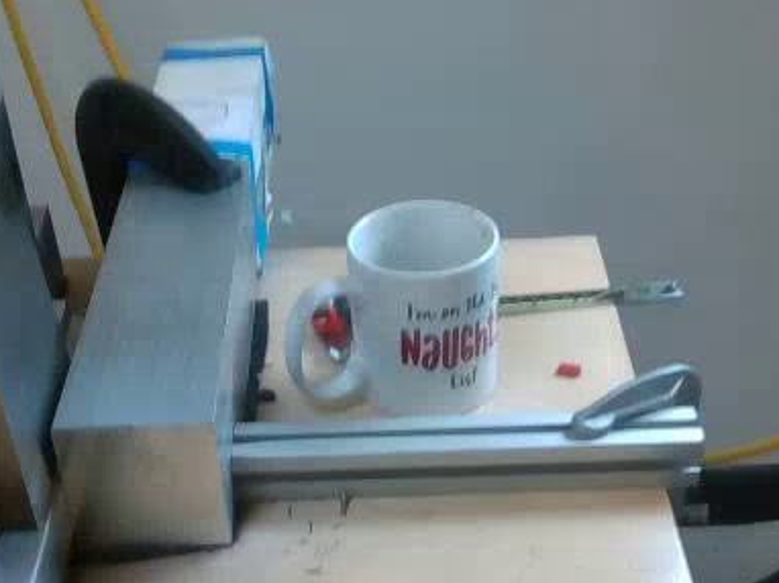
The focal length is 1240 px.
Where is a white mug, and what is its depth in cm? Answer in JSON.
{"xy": [427, 333], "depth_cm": 64.9}
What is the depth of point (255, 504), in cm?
64.6
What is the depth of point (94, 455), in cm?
58.1
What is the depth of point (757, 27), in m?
1.207
